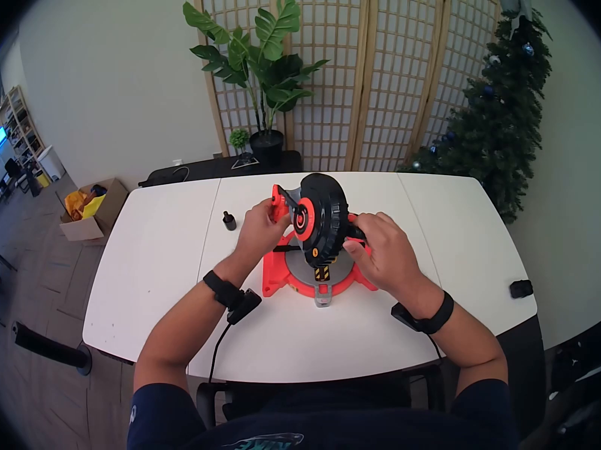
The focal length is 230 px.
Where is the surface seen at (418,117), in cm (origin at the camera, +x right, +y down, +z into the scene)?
(69.7, -64.2, 113.6)

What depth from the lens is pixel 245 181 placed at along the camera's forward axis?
2.356 ft

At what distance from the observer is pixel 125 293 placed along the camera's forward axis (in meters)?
0.47

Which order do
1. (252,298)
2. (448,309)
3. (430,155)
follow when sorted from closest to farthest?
(448,309), (252,298), (430,155)

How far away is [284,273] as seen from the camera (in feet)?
1.57

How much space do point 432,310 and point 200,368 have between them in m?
0.45

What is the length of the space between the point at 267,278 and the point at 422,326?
0.32 meters

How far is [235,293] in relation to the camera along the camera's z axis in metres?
0.35

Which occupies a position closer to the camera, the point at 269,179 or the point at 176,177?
the point at 269,179

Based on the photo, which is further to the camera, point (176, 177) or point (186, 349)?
point (176, 177)

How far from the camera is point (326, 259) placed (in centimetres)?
30.7

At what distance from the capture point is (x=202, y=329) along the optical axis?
0.30m

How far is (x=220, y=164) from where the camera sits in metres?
1.25

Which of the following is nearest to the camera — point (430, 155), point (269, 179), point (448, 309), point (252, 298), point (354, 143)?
point (448, 309)

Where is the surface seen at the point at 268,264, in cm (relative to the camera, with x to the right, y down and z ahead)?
(-7.1, 8.7, 50.0)

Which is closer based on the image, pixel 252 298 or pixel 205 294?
pixel 205 294

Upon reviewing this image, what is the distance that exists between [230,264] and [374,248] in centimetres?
21.3

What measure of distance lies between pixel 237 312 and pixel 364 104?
1167 mm

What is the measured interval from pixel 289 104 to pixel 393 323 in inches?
41.65

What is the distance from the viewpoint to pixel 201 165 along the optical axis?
1.25 meters

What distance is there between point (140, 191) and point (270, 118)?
681 millimetres

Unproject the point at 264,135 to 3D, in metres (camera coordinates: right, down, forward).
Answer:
(-0.191, -0.470, 1.133)

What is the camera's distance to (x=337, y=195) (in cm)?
30.0
